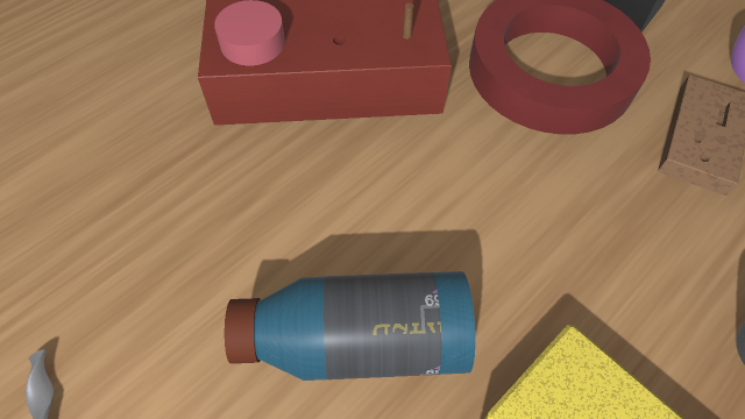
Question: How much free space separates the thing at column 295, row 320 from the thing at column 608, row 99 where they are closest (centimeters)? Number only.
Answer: 13.0

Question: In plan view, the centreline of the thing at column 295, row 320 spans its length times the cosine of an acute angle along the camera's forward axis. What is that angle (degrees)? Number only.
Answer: 86

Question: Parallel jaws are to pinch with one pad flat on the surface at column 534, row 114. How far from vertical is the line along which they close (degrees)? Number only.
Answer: 90

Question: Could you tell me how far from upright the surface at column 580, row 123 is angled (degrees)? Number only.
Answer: 0

